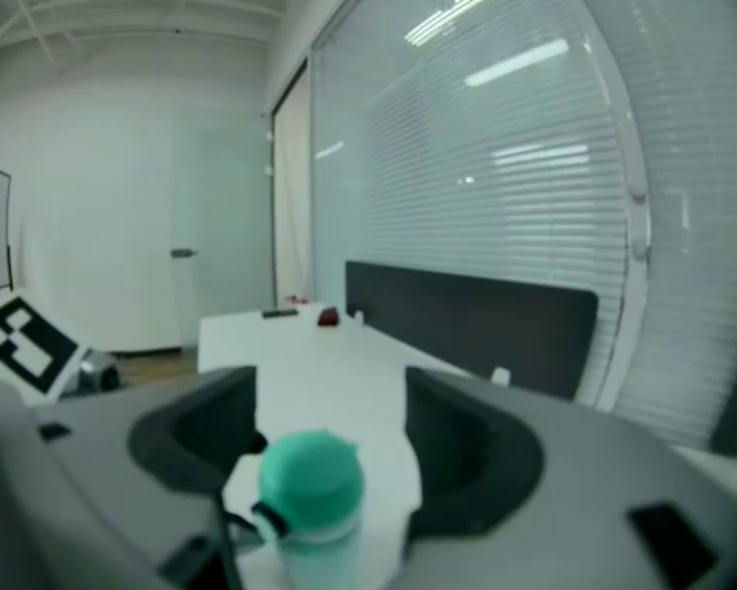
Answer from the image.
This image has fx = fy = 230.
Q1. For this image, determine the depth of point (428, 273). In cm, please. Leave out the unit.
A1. 64.0

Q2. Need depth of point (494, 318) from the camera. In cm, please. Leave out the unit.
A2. 51.5

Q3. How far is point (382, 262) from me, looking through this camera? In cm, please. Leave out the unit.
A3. 82.9

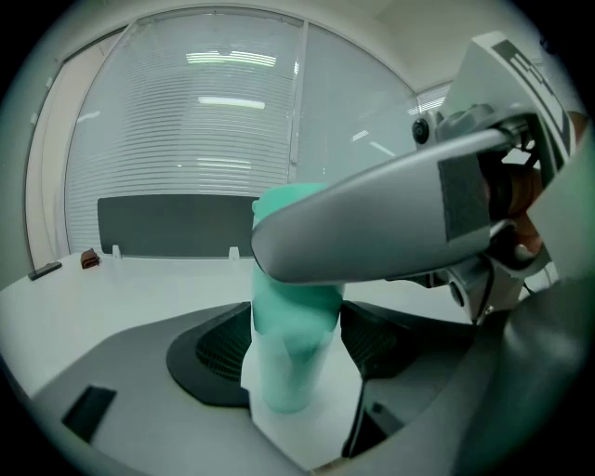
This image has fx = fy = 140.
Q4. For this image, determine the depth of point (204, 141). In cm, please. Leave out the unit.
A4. 43.3

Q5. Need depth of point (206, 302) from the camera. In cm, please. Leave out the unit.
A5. 27.6

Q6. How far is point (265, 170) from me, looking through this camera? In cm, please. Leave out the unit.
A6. 54.3

